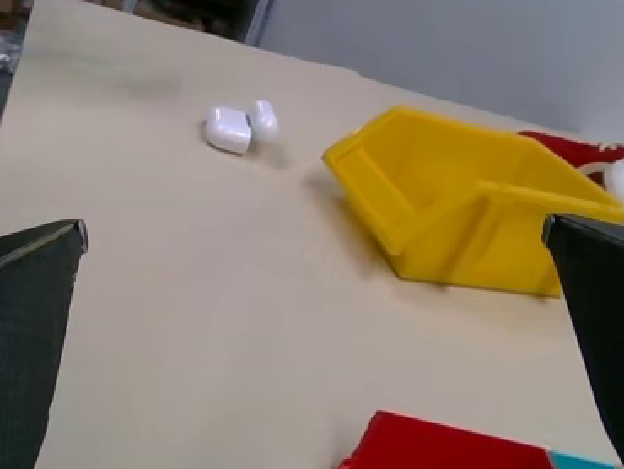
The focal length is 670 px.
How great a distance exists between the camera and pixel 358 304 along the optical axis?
37.7 cm

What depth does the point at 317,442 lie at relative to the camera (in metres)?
0.271

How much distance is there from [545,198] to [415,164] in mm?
116

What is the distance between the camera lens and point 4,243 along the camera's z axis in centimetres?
8.2

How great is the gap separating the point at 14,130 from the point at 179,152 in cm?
11.0

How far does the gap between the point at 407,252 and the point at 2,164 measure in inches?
9.51

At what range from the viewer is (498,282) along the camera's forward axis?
0.447 m

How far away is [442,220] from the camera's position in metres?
0.396

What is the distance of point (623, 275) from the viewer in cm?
8.4

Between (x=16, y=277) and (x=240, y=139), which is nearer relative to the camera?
(x=16, y=277)

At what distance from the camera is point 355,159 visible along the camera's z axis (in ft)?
1.541

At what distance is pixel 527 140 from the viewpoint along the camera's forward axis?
54.0 cm

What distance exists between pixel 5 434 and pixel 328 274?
32.3cm

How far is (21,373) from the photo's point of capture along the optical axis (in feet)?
0.252

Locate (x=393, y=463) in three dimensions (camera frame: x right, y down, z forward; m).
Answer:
(0.031, 0.087, 0.262)

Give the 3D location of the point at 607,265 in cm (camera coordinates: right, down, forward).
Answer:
(3.8, 0.4, 8.8)

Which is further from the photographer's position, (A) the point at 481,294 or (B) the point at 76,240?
(A) the point at 481,294

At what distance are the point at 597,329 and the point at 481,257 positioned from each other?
1.123ft

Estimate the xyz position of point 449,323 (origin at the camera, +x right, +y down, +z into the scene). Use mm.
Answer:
(80, 51, 395)

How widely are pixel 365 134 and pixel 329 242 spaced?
0.094 metres
